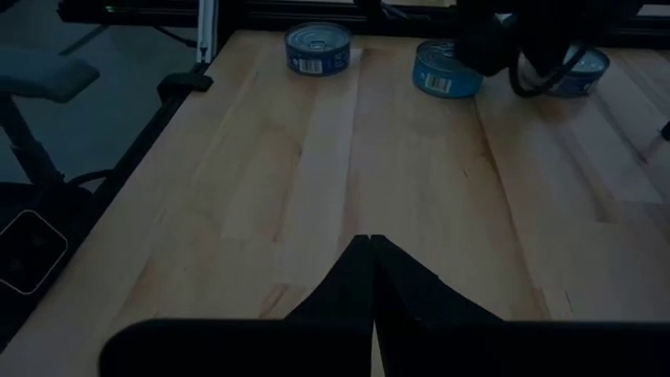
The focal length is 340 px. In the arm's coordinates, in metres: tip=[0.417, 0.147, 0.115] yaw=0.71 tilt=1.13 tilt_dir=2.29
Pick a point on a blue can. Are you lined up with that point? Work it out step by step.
Blue can: pixel (576, 85)
Spot straight below the gripper: (361, 368)
Offset right in the picture ≈ 0.267 m
Offset up in the picture ≈ 0.300 m
Picture right, in the arm's axes = (cos(yaw), sin(yaw)) = (cos(0.71), sin(0.71)) = (0.758, 0.652)
Picture up, in the arm's axes = (-sin(yaw), cos(yaw)) = (-0.652, 0.758)
Move = offset right · picture right + offset up · picture up = 0.267 · (0.758, 0.652) + 0.300 · (-0.652, 0.758) = (0.007, 0.401) m
Target = tip + move = (0.417, 0.147) + (0.007, 0.401) = (0.424, 0.548) m
Length of the move = √(0.007² + 0.401²) = 0.401 m
Lined up (within 0.02 m)? 0.401 ≥ 0.02, so no
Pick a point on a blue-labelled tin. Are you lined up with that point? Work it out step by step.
Blue-labelled tin: pixel (317, 41)
Spot straight below the gripper: (361, 368)
Offset right in the picture ≈ -0.038 m
Offset up in the picture ≈ 0.367 m
Picture right, in the arm's axes = (cos(yaw), sin(yaw)) = (cos(0.71), sin(0.71)) = (0.758, 0.652)
Picture up, in the arm's axes = (-sin(yaw), cos(yaw)) = (-0.652, 0.758)
Move = offset right · picture right + offset up · picture up = -0.038 · (0.758, 0.652) + 0.367 · (-0.652, 0.758) = (-0.268, 0.253) m
Target = tip + move = (0.417, 0.147) + (-0.268, 0.253) = (0.149, 0.400) m
Length of the move = √((-0.268)² + 0.253²) = 0.369 m
Lined up (within 0.02 m)? 0.369 ≥ 0.02, so no
